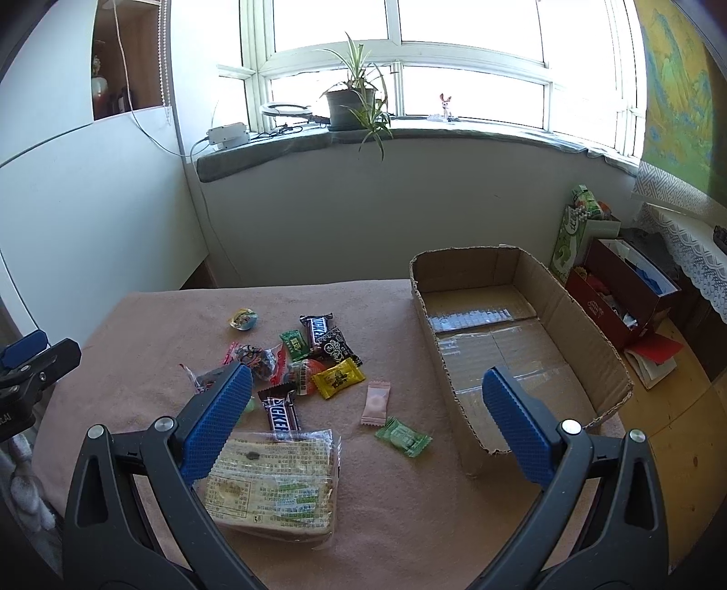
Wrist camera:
What's the depth to the spot at (310, 405) (millimeters)? 257mm
depth from camera for the spot at (505, 407)
(Unit: millimeters) 83mm
If I'm looking through this camera, how far away is the spot at (579, 261) (millimeters)? 698mm
I want the depth gap: how far behind the spot at (543, 170) is the spot at (520, 89) (millimeters)? 430mm
How far away does the spot at (309, 340) sit from the point where this was shot (millimeters)? 313mm
In the actual world, the spot at (134, 241) is how far from the spot at (310, 405) (millimeters)? 603mm
Camera-to-spot at (134, 241) range (millimeters)? 499mm
